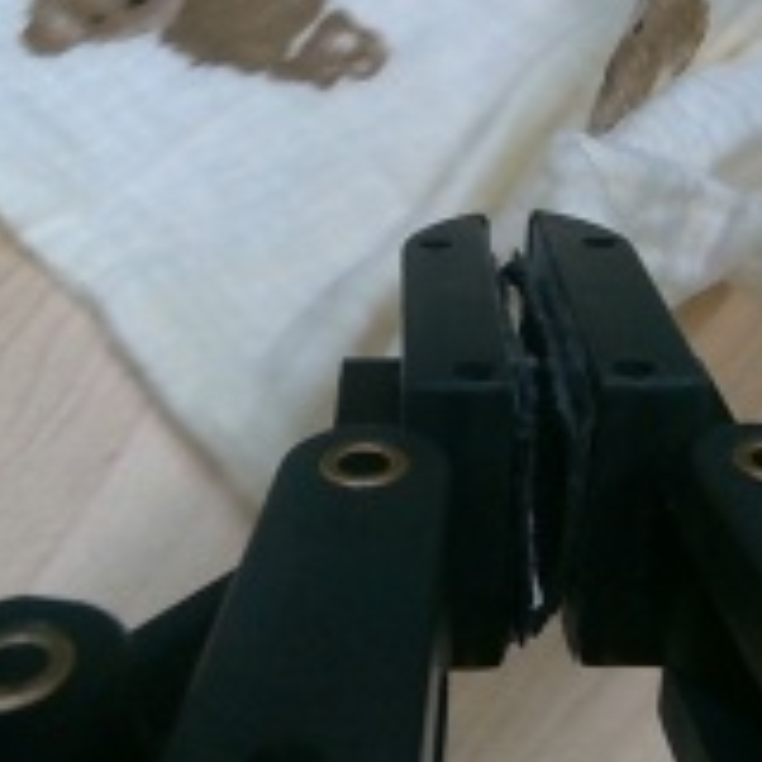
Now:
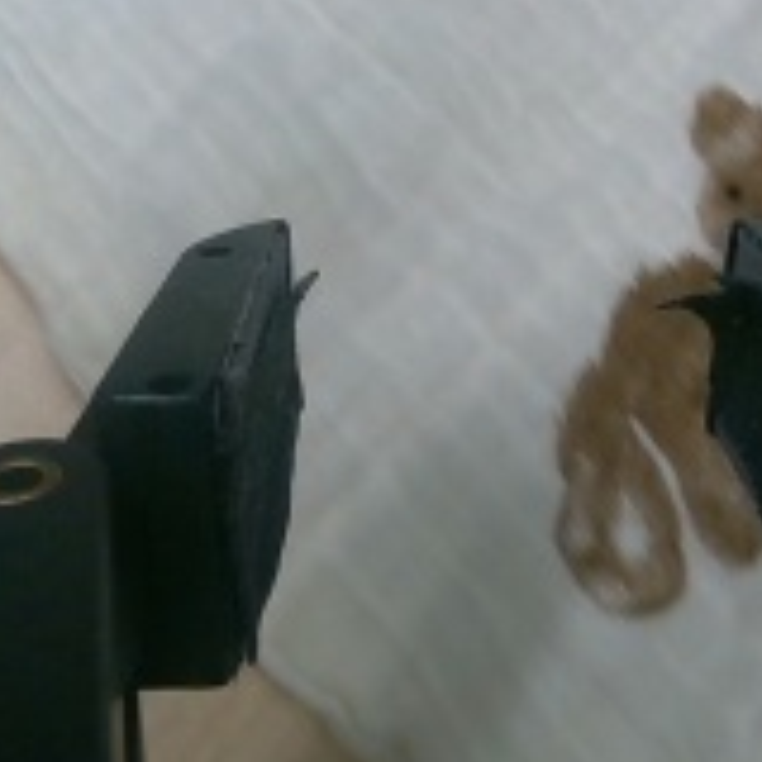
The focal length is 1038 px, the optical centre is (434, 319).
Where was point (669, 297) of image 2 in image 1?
hidden
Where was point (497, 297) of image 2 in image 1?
hidden
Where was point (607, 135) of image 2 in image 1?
hidden
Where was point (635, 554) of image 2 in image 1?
hidden
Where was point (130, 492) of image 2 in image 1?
on the gripper
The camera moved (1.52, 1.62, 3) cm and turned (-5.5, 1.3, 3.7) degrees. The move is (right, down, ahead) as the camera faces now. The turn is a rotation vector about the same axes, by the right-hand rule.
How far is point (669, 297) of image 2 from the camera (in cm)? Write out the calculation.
In image 1: hidden, so can't triangulate
Depth ≈ 14.7 cm
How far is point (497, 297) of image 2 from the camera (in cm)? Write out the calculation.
In image 1: hidden, so can't triangulate
Depth ≈ 14.5 cm
